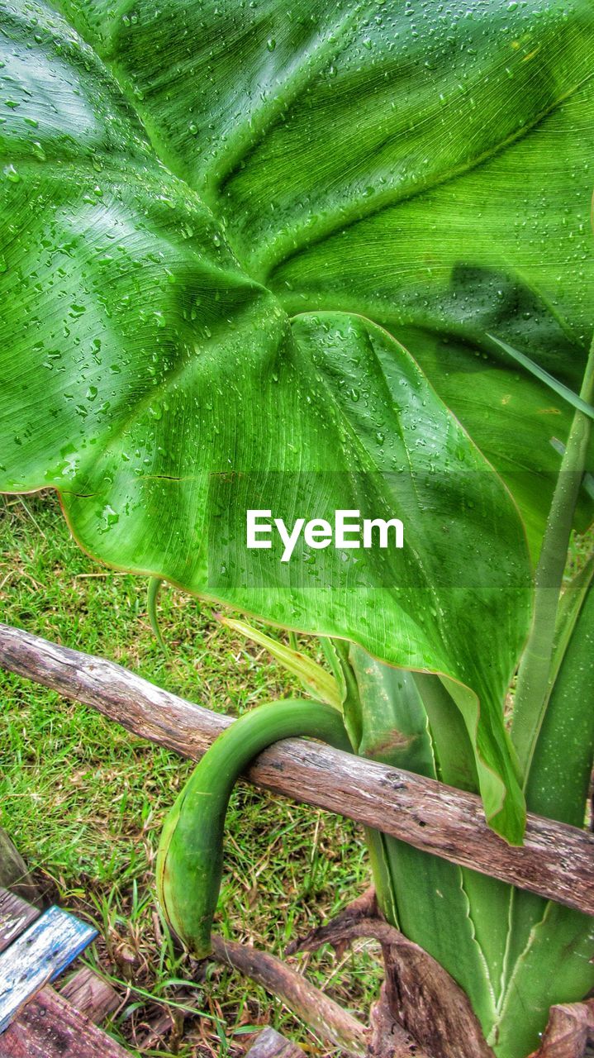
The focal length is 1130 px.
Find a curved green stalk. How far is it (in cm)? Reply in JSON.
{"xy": [209, 812], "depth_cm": 104.7}
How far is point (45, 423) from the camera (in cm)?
77.6
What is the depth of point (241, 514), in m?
0.81
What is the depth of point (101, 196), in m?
0.81
